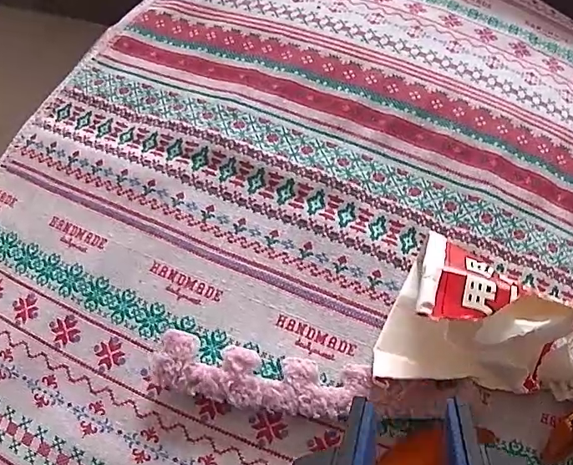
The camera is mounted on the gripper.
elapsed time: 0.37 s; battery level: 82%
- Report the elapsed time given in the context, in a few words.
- 0.37 s
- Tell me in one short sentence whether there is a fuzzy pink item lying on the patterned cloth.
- Yes, a fuzzy pink item is lying on the cloth.
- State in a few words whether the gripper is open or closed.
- It is open.
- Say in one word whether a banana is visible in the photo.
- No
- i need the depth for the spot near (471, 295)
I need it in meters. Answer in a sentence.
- Relative to the camera, the spot near (471, 295) sits at a depth of 0.197 m.
